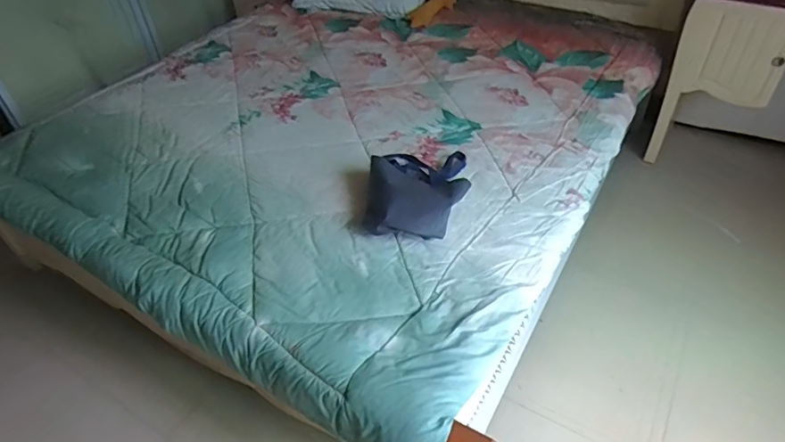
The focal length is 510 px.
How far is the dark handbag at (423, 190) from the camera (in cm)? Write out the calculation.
Endpoints: (368, 185), (471, 185)
Actual size ≈ 27.7 cm
Size in the image = 471 - 368 = 103 px
Distance from the camera = focal length × actual size / size in the image = 510 × 27.7 / 103 = 137.2 cm
